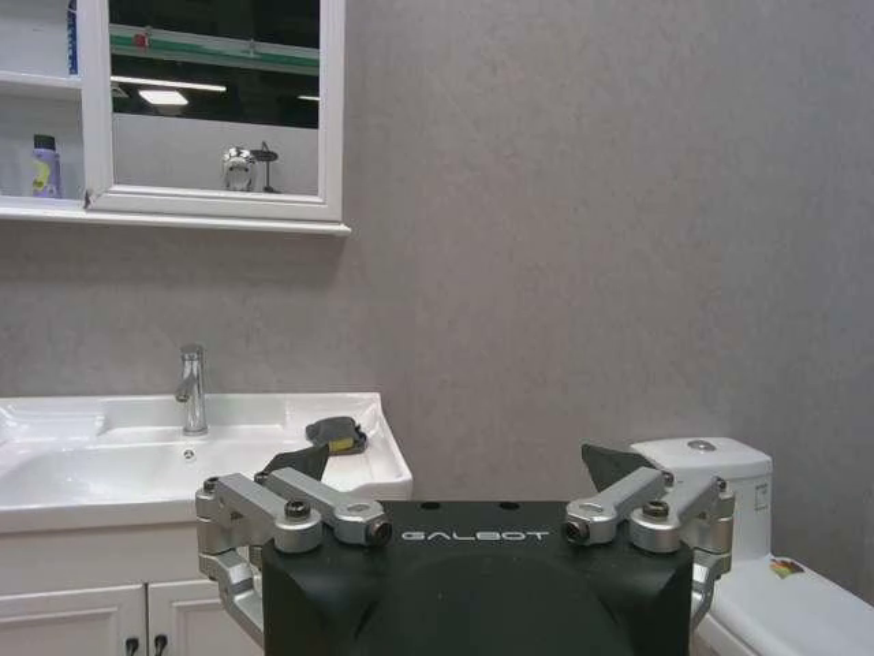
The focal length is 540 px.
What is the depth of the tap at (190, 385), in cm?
113.4
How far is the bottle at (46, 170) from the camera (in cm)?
98.4
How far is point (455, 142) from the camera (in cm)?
118.0
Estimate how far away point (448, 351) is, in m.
1.24
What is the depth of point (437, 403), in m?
1.25
